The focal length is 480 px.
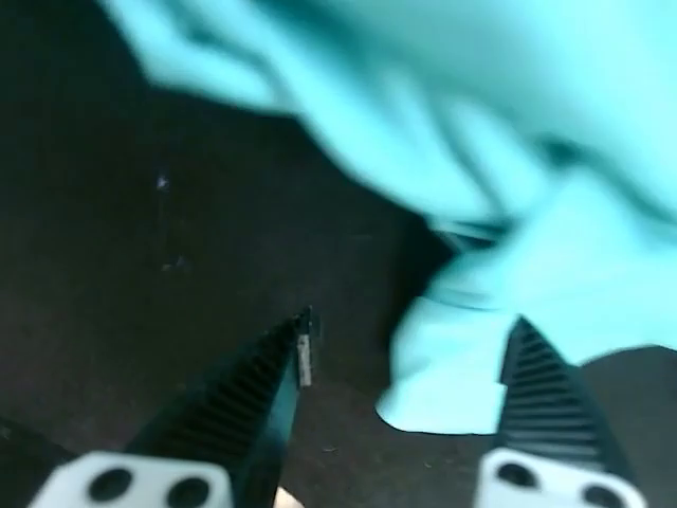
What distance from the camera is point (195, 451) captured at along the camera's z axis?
0.276ft

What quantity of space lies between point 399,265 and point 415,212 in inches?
0.85

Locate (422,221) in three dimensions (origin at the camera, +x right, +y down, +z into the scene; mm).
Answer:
(31, -9, 166)

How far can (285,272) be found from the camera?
0.591ft

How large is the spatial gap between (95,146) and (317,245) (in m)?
0.082

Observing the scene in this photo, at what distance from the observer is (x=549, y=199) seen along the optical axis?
14.6 cm

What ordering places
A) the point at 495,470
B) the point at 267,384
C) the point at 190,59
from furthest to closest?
the point at 190,59 → the point at 267,384 → the point at 495,470

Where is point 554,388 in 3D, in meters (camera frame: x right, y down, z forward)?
(0.044, 0.028, 0.096)

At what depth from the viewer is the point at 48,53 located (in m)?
0.149

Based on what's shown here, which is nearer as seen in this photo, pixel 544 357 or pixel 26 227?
pixel 544 357

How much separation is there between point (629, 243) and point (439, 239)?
58 millimetres

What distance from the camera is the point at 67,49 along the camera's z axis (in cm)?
14.7

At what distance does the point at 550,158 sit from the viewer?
0.144 metres

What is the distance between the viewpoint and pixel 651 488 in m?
0.223

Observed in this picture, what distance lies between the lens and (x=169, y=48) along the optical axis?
138 mm

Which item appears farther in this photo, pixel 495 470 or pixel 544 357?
pixel 544 357

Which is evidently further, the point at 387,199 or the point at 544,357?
the point at 387,199

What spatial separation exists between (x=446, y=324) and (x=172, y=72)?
0.376 ft

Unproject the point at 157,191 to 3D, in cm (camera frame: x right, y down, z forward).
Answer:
(-6.1, -1.9, 16.8)

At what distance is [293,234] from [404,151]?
5.2 cm

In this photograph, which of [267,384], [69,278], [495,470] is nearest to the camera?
[495,470]

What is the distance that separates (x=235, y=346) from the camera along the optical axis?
19.9cm

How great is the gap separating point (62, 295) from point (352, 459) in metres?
0.146
